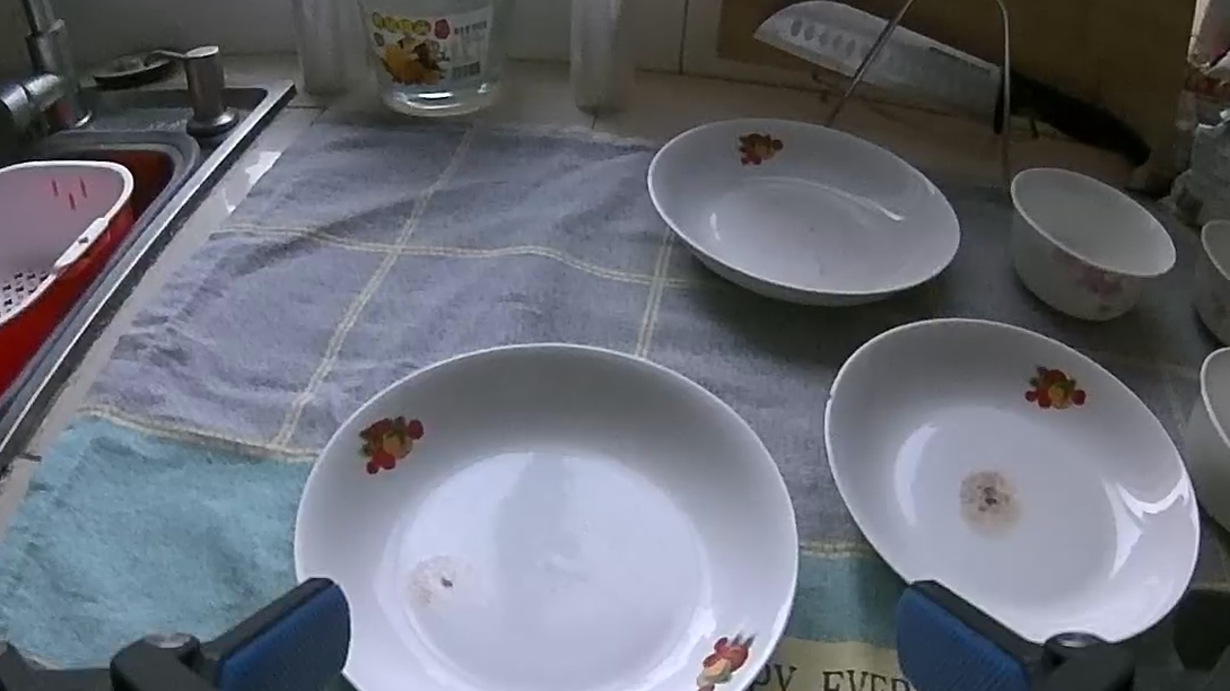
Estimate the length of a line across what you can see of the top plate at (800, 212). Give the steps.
True span ≈ 17.5 cm
Edge pixels: (649, 190), (959, 235)
Apparent span = sqrt((959 - 649)^2 + (235 - 190)^2) = 313 px
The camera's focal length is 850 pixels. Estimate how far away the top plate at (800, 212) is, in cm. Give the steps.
Depth = focal length * true span / apparent span = 850 * 17.5 / 313 = 47.5 cm
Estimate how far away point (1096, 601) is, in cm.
29.8
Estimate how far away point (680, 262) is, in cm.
45.4
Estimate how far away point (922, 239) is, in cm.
45.3
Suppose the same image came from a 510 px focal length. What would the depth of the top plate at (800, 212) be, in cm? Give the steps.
Depth = focal length * true span / apparent span = 510 * 17.5 / 313 = 28.5 cm
